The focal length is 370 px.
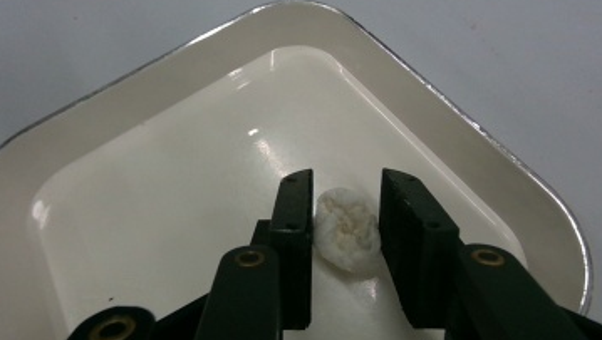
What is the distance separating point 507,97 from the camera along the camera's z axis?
135mm

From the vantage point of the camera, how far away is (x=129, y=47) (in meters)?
0.17

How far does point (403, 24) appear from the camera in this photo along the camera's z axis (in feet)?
0.53

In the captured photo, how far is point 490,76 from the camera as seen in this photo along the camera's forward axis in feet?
0.46

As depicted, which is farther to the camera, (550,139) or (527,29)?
(527,29)

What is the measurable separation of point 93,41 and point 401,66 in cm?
14.9

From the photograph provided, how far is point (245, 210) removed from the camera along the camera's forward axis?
124 mm

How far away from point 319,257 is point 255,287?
3.9cm

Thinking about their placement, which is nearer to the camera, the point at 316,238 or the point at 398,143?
the point at 316,238

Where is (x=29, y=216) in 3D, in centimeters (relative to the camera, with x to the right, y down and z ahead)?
(-9.7, 1.7, 13.2)

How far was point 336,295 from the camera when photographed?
0.344 feet

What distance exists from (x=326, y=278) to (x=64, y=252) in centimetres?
9.0

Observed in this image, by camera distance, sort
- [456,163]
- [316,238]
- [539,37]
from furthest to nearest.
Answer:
1. [539,37]
2. [456,163]
3. [316,238]

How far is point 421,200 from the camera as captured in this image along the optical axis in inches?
3.08

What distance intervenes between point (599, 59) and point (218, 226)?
0.521 feet

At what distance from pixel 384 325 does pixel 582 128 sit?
100mm

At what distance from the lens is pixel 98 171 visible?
0.14m

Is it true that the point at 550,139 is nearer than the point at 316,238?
No

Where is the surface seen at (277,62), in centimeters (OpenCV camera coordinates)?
(-1.0, -4.6, 15.6)

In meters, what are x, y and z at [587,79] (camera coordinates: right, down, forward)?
(0.110, -0.035, 0.135)

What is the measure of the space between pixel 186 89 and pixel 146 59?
0.04m

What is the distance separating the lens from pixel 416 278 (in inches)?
2.86

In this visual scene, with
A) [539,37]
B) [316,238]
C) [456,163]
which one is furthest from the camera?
[539,37]
